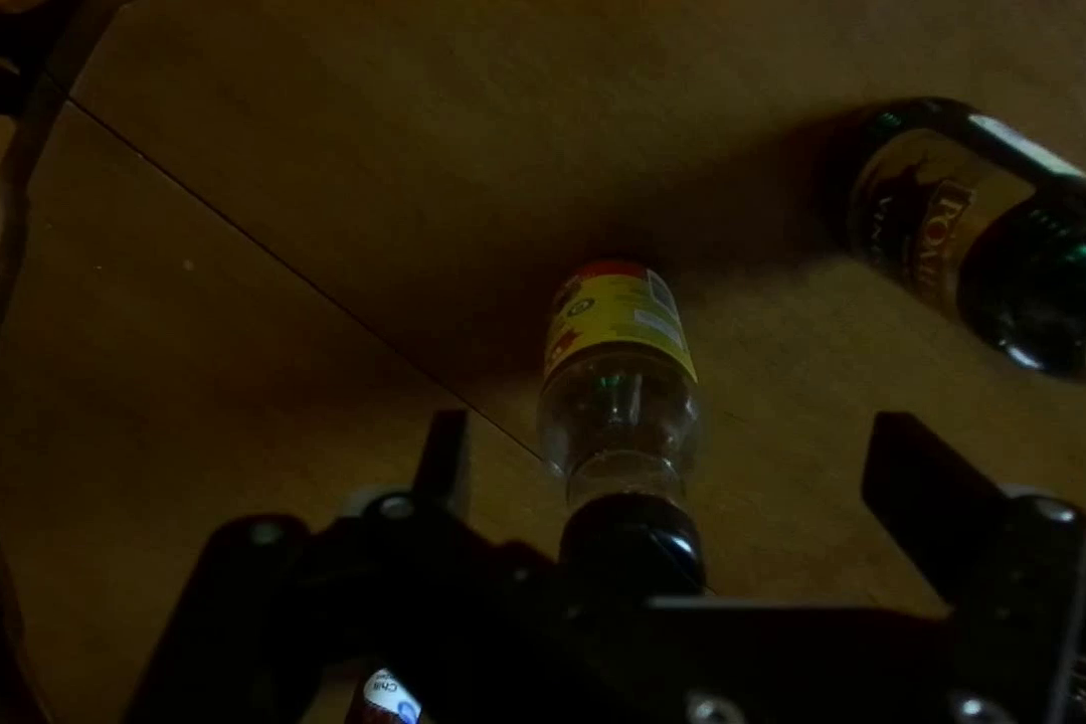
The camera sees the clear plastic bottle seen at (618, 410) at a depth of 25.7 centimetres.
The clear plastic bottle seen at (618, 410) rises 20.2 centimetres from the table.
